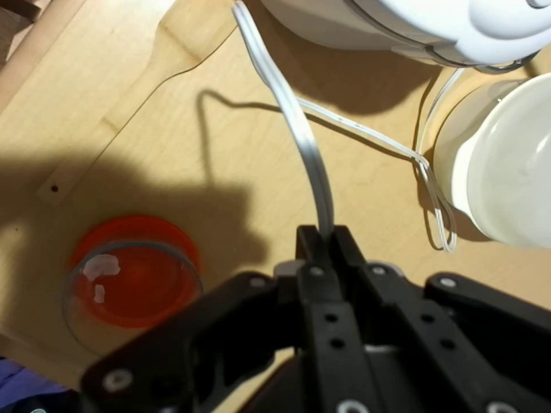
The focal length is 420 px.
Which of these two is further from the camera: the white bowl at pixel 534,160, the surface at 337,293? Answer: The white bowl at pixel 534,160 sits farther back.
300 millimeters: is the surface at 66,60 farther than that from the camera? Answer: yes
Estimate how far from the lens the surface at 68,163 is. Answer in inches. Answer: I'd estimate 18.1 inches.
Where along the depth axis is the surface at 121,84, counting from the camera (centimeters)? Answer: Looks like 45.1 centimeters.
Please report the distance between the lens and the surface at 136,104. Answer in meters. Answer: Roughly 0.460 meters.
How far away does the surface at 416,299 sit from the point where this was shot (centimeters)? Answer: The depth is 11.0 centimeters.
